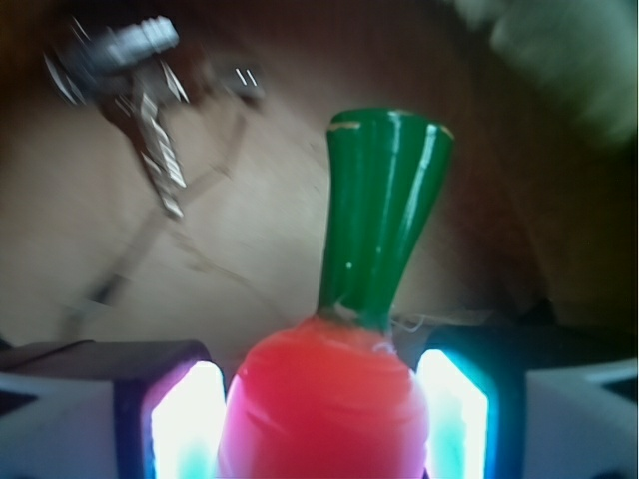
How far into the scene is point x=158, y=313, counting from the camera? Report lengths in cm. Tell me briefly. Roughly 13.8 cm.
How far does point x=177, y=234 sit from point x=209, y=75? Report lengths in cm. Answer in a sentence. It comes to 6.7 cm.
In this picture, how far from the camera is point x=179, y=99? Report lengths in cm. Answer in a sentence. The depth is 13.4 cm.
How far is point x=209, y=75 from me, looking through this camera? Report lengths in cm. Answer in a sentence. Point x=209, y=75 sits about 13.4 cm away.
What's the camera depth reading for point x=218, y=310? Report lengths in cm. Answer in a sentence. Point x=218, y=310 sits about 13.9 cm away.
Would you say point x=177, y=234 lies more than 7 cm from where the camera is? yes
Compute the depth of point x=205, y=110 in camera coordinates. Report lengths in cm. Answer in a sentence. The depth is 13.4 cm.
